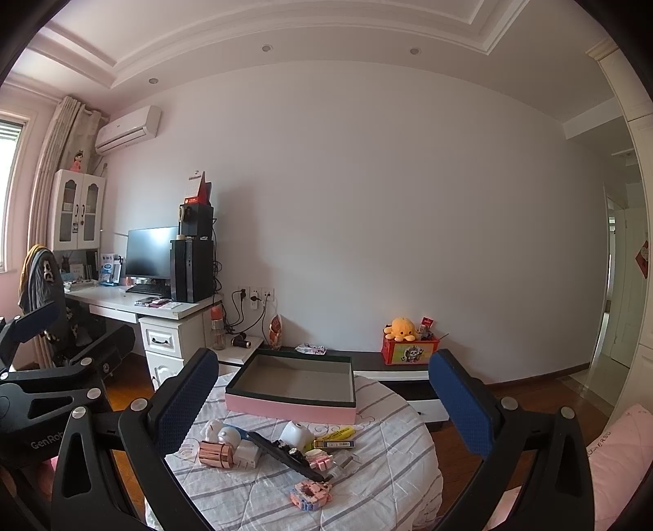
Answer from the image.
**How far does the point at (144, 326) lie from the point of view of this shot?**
About 114.9 centimetres from the camera.

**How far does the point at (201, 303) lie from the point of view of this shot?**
About 138.7 centimetres from the camera.

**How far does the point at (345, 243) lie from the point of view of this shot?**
About 160.4 centimetres from the camera.

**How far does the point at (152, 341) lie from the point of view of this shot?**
About 114.8 centimetres from the camera.

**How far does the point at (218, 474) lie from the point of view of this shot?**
About 29.4 centimetres from the camera.

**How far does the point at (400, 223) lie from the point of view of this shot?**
About 157.0 centimetres from the camera.

